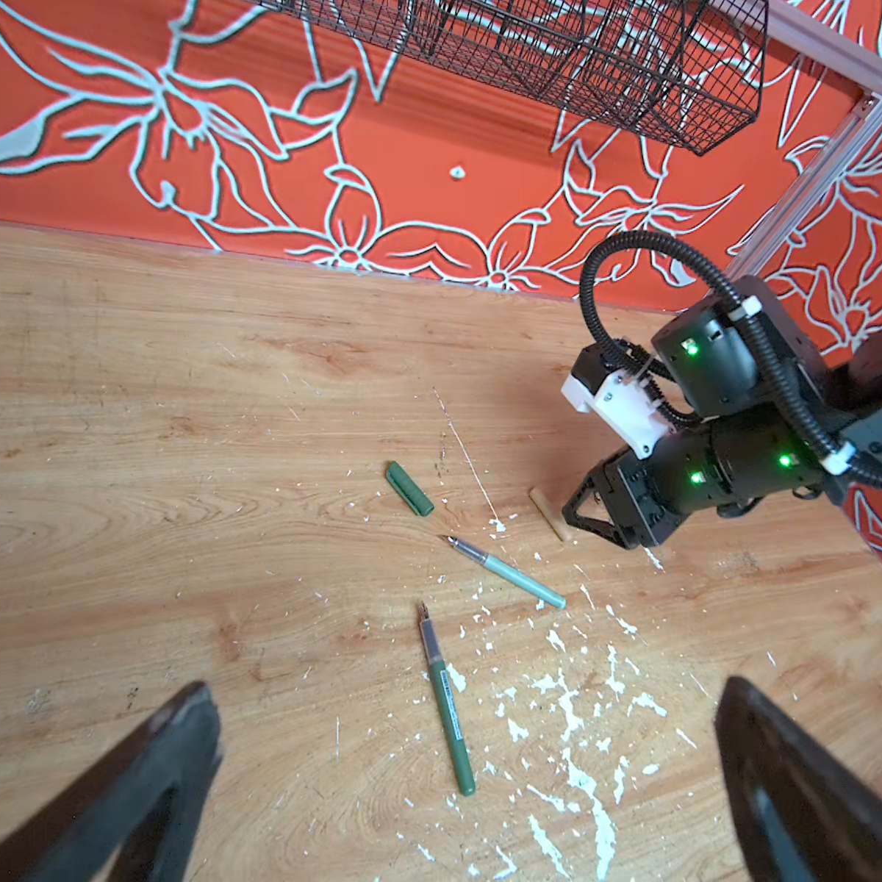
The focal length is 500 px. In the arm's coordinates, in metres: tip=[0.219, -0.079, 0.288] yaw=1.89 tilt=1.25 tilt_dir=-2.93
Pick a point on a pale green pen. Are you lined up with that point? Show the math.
Pale green pen: pixel (479, 556)
Going straight down, the gripper lands at: (300, 856)
Error right in the image ~ 0.114 m
Error up in the image ~ 0.198 m
Image right, in the arm's axes = (cos(yaw), sin(yaw)) = (cos(1.89), sin(1.89)) = (-0.314, 0.949)
Image up, in the arm's axes = (-sin(yaw), cos(yaw)) = (-0.949, -0.314)
Move = error right * image right + error up * image up = 0.114 * (-0.314, 0.949) + 0.198 * (-0.949, -0.314) = (-0.224, 0.046) m
New position = tip + move = (0.219, -0.079) + (-0.224, 0.046) = (-0.005, -0.033) m
Length of the move = sqrt((-0.224)**2 + 0.046**2) = 0.229 m
Lined up (within 0.02 m)? 0.229 >= 0.02, so no
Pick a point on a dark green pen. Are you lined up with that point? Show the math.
Dark green pen: pixel (425, 622)
Going straight down, the gripper lands at: (300, 856)
Error right in the image ~ 0.068 m
Error up in the image ~ 0.135 m
Image right, in the arm's axes = (cos(yaw), sin(yaw)) = (cos(1.89), sin(1.89)) = (-0.314, 0.949)
Image up, in the arm's axes = (-sin(yaw), cos(yaw)) = (-0.949, -0.314)
Move = error right * image right + error up * image up = 0.068 * (-0.314, 0.949) + 0.135 * (-0.949, -0.314) = (-0.149, 0.022) m
New position = tip + move = (0.219, -0.079) + (-0.149, 0.022) = (0.070, -0.057) m
Length of the move = sqrt((-0.149)**2 + 0.022**2) = 0.151 m
Lined up (within 0.02 m)? 0.151 >= 0.02, so no
